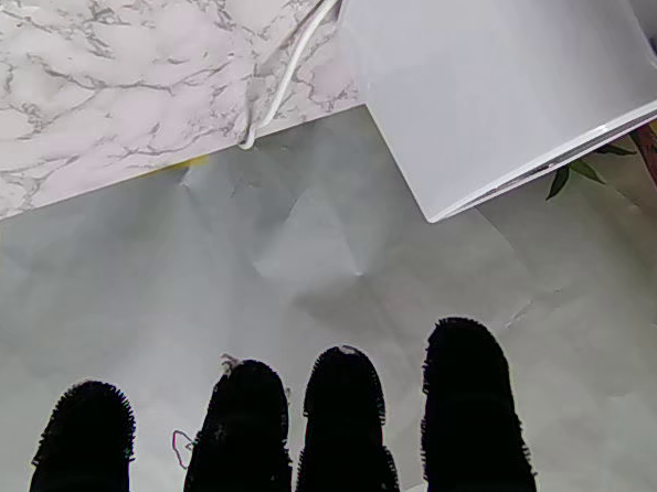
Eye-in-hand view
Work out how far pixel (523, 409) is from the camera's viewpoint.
92 centimetres.

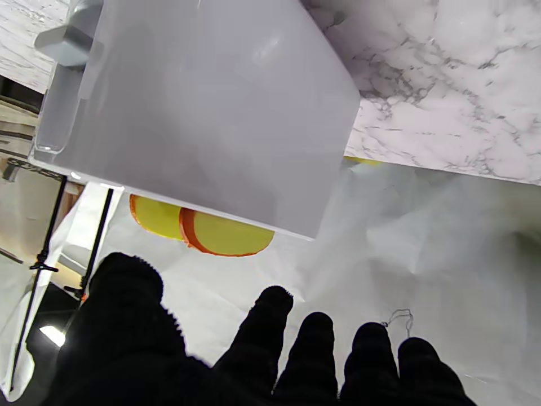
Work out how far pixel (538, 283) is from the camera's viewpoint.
59 centimetres.

